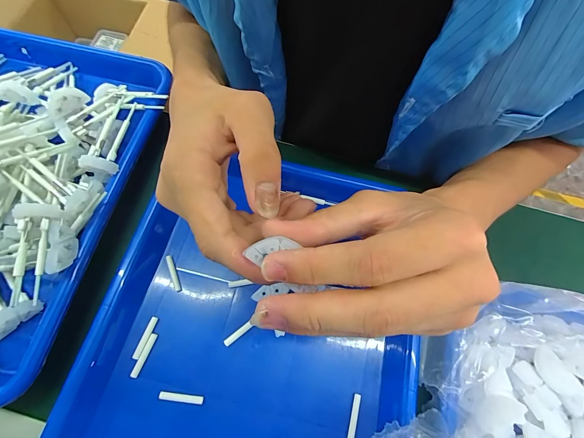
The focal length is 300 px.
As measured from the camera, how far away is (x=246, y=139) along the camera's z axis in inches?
6.00

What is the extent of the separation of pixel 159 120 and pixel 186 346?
21.9 centimetres

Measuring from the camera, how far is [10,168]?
0.245 m

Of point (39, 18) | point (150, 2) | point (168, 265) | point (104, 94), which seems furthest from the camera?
point (39, 18)

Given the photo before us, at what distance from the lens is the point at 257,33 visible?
208mm

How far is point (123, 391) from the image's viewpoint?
22.9 cm

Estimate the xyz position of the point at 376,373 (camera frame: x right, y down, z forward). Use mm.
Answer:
(70, 128, 245)

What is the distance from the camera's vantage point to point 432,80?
17.7cm

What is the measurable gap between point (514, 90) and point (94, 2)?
1454mm

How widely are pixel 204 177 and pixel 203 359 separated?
0.170 meters

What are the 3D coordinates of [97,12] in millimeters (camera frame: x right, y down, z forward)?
(-723, -768, 1105)

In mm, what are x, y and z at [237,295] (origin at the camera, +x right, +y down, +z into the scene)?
(-49, 68, 262)

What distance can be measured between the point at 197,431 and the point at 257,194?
0.655 ft

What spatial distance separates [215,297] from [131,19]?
137.7 centimetres

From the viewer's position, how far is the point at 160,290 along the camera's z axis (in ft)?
0.868

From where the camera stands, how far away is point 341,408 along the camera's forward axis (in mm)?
236

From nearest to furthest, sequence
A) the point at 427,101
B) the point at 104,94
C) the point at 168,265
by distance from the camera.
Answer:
1. the point at 427,101
2. the point at 168,265
3. the point at 104,94

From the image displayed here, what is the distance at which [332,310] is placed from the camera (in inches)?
4.79

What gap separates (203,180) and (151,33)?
3.311ft

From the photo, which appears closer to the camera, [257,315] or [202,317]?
[257,315]

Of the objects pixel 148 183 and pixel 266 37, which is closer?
pixel 266 37

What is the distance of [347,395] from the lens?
0.240 meters
